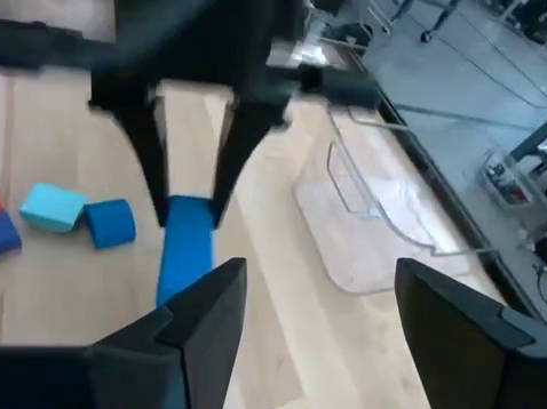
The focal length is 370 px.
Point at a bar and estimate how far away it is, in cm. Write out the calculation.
Location: (184, 269)
Edges: (163, 250), (212, 256)
Size in pixels = sqrt((212 - 163)**2 + (256 - 250)**2) = 49 px
Physical size ~ 2.3 cm
Distance = focal length * physical size / size in pixels = 370 * 2.3 / 49 = 17.4 cm
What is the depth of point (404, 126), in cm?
58.4
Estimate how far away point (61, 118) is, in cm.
34.8
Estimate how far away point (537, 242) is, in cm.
240.2
